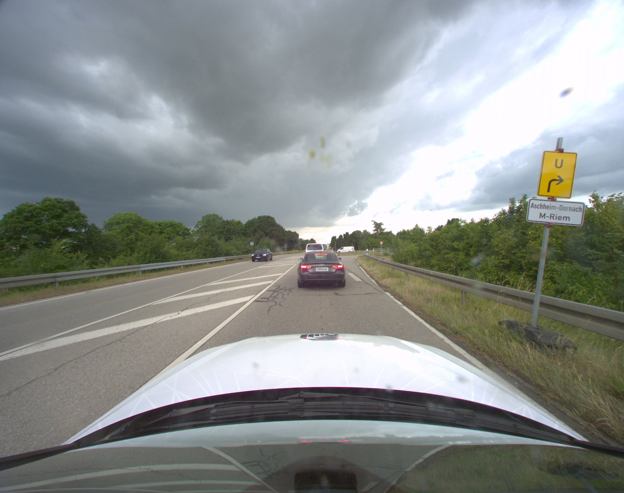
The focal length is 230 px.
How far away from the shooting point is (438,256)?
85.7ft

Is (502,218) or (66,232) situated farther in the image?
(66,232)

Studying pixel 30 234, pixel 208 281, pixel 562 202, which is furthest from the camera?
pixel 30 234

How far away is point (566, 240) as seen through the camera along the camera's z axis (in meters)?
12.2

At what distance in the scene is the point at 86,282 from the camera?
11438 mm

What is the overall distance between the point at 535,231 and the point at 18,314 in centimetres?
2211

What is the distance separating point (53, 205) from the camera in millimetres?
28653

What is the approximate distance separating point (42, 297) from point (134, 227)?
41.1 metres

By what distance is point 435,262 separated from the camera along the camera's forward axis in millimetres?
24555

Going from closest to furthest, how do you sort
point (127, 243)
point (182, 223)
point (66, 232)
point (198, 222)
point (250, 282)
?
point (250, 282)
point (66, 232)
point (127, 243)
point (182, 223)
point (198, 222)

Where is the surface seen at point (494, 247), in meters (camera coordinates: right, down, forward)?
(13.69, 0.19, 17.91)

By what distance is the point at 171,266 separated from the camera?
1518 centimetres

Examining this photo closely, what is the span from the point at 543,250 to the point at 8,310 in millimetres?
21355

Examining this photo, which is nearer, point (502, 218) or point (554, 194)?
point (554, 194)

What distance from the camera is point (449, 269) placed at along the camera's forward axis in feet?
72.8

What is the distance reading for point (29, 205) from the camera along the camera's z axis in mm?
28168

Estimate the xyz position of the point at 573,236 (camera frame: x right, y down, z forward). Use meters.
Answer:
(12.88, -0.45, 11.68)

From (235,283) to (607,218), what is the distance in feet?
57.7

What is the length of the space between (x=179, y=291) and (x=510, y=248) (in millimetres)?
19583

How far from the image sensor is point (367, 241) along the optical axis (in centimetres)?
7433

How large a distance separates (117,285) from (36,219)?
29.7 meters

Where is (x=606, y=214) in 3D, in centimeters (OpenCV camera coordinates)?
(1402, -148, 1127)

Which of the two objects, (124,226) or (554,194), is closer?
(554,194)
